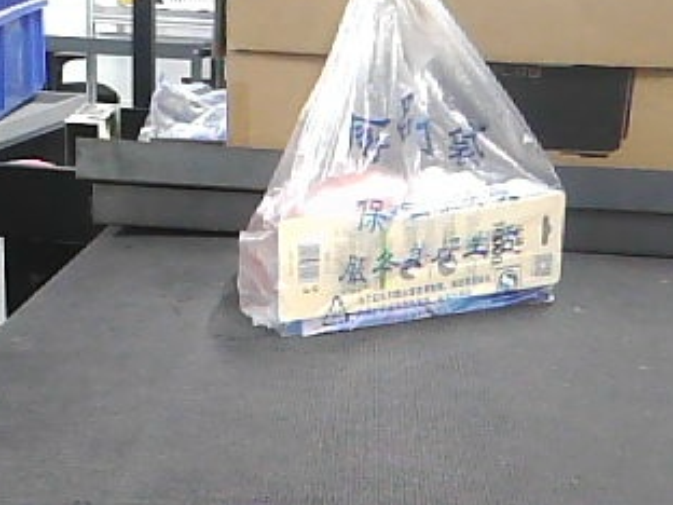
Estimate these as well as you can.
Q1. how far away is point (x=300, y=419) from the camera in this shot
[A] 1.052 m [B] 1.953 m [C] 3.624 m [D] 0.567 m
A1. D

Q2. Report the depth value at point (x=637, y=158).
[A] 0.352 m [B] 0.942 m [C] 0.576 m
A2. B

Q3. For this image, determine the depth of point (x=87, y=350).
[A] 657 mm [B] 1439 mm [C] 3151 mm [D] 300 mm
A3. A

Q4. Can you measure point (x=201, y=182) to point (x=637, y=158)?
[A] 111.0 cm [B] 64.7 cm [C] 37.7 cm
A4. C

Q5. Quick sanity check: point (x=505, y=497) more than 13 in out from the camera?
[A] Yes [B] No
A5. A

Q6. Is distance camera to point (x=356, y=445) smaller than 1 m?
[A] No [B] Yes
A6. B

